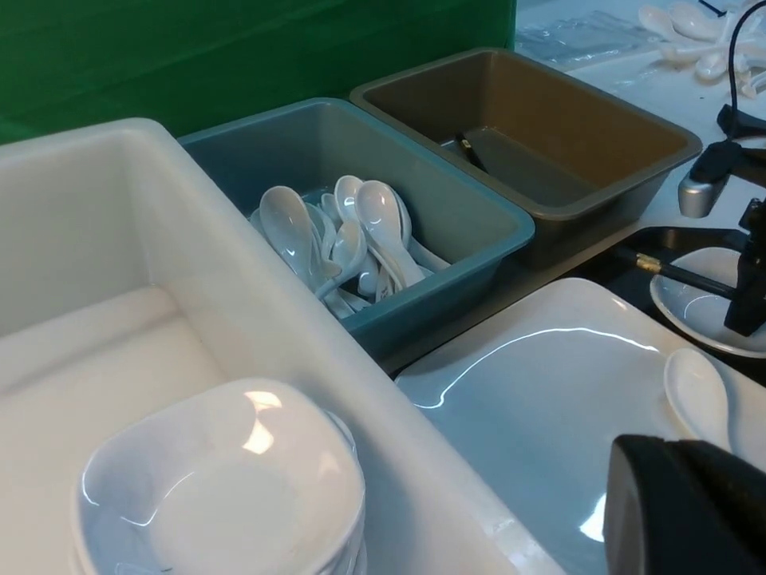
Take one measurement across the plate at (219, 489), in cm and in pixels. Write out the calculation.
True span ≈ 13.0 cm
Edge pixels: (80, 476), (361, 476)
Span in the image = 361 − 80 = 281 px
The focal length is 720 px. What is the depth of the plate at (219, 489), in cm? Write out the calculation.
Depth = focal length × true span ÷ span in the image = 720 × 13.0 ÷ 281 = 33.3 cm
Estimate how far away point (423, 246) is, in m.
0.67
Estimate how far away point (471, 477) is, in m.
0.33
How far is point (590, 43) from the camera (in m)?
1.10
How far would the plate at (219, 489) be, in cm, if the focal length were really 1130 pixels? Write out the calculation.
Depth = focal length × true span ÷ span in the image = 1130 × 13.0 ÷ 281 = 52.3 cm
